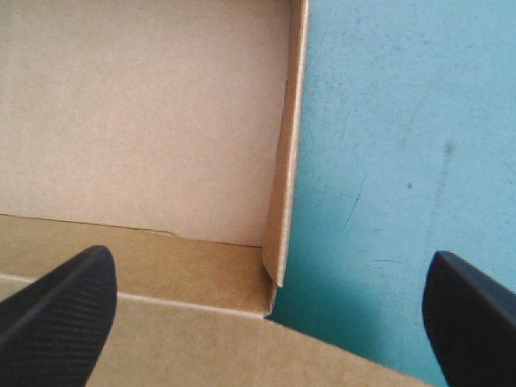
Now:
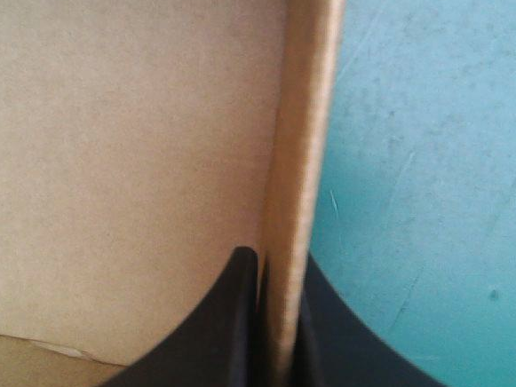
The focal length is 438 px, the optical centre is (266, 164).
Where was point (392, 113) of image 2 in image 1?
[340, 84]
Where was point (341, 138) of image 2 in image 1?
[313, 100]
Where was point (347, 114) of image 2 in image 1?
[316, 86]
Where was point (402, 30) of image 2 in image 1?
[342, 40]
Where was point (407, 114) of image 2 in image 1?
[348, 84]
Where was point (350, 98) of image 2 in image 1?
[317, 77]
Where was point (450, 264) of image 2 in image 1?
[382, 169]
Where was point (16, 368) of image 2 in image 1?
[129, 239]
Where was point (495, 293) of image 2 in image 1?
[409, 185]
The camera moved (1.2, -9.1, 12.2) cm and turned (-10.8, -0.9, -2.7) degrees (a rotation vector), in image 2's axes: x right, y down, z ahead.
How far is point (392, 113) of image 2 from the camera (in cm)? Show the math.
In image 1: (340, 84)
Lens distortion: small
Corrected for the turn = (340, 84) rotated by (10.8, 0.9, 2.7) degrees = (357, -2)
Disparity in y = -2 - 113 = -115 px
Pixels from centre = -2 - 164 = -166 px
Depth = (focal length × move down - pixels from centre × move ahead) / disparity = (438 × (-9.1) - (-166) × 12.2) / (-115) = (-3985.8 - (-2025.2)) / (-115) = -1960.6 / (-115) = 17.0 cm
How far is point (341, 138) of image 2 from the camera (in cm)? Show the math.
In image 1: (313, 100)
Lens distortion: small
Corrected for the turn = (313, 100) rotated by (10.8, 0.9, 2.7) degrees = (327, 15)
Disparity in y = 15 - 138 = -123 px
Pixels from centre = 15 - 164 = -149 px
Depth = (focal length × move down - pixels from centre × move ahead) / disparity = (438 × (-9.1) - (-149) × 12.2) / (-123) = (-3985.8 - (-1817.8)) / (-123) = -2168 / (-123) = 17.6 cm
